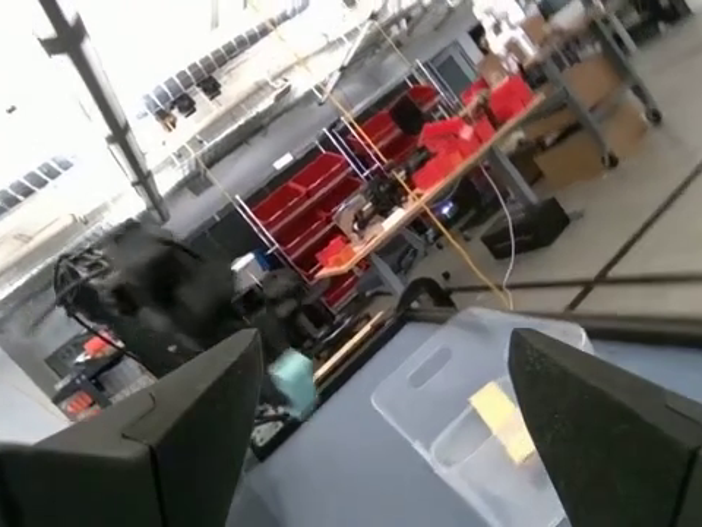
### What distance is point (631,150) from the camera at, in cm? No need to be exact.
336 cm.

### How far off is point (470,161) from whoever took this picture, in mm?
2777 mm.

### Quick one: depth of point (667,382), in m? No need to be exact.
0.34 m.

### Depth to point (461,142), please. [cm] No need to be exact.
284 cm.

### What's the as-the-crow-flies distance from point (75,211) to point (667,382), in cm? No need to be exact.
437 cm.

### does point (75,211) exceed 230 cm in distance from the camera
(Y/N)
Y.

